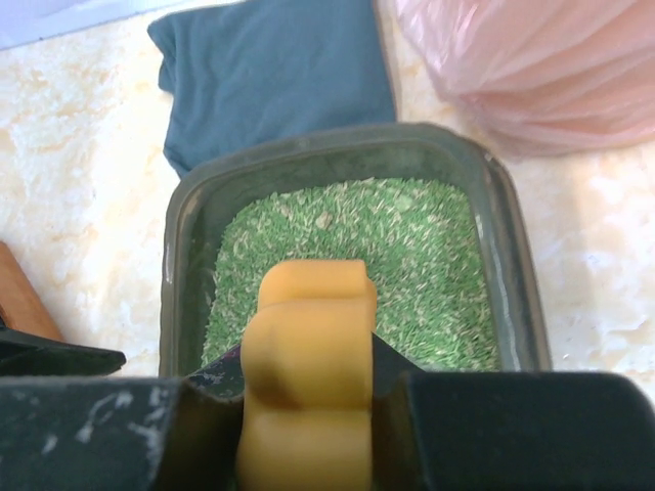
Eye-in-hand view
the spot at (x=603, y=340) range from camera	11in
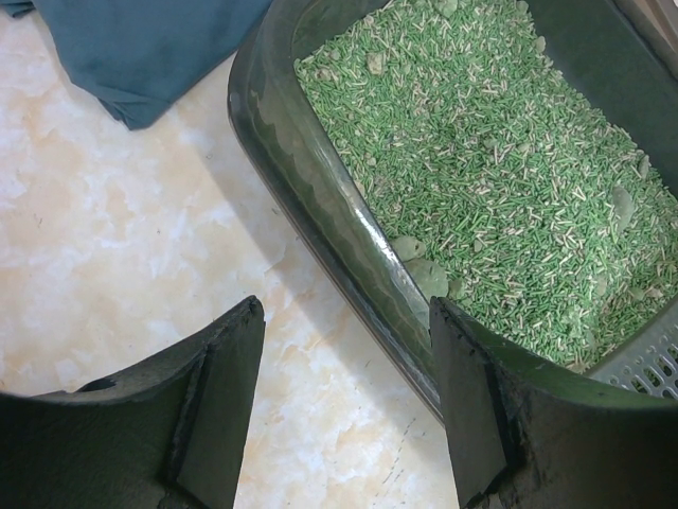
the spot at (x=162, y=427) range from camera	3in
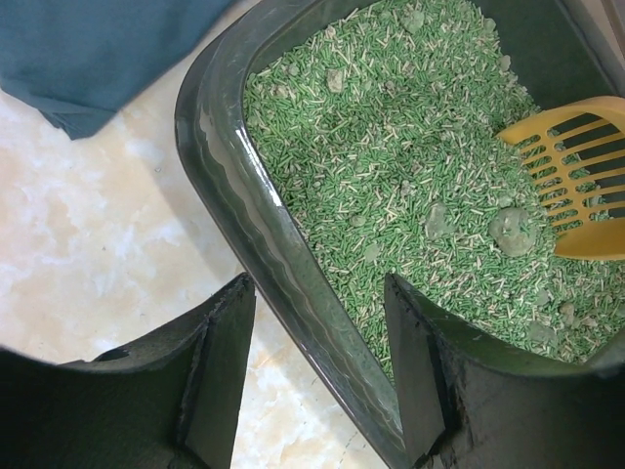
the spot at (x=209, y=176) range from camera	8in
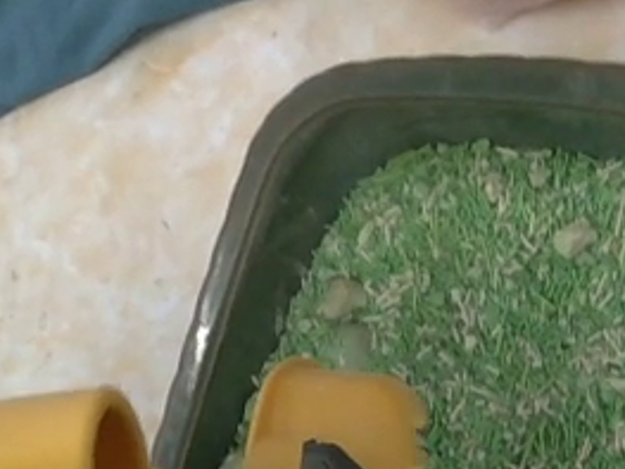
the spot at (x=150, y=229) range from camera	19in
